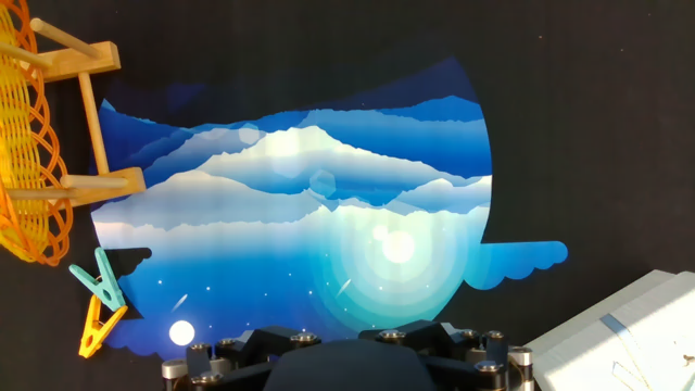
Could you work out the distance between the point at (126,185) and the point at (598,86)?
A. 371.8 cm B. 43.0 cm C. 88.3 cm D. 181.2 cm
B
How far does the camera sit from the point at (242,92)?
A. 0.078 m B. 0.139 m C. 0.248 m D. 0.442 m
D
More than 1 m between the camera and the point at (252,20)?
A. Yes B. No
B
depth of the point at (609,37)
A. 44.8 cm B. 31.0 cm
A
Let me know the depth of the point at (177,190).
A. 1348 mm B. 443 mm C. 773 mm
B
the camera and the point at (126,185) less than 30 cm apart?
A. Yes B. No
B
